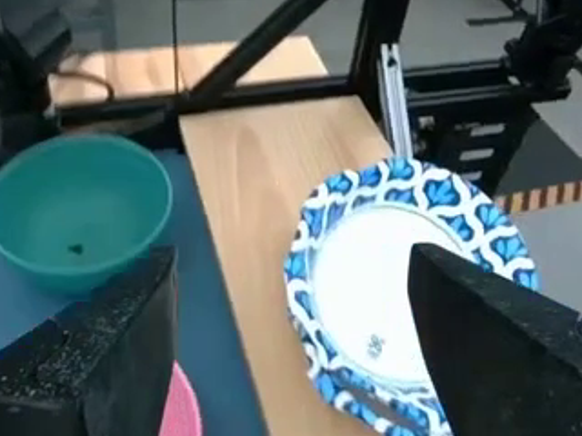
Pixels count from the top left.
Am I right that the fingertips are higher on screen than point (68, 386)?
Yes.

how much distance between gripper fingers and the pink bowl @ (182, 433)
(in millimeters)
Approximately 303 mm.

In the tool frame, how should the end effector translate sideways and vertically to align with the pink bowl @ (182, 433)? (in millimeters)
Left 48 mm; down 228 mm.

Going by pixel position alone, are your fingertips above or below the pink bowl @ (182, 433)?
Above.

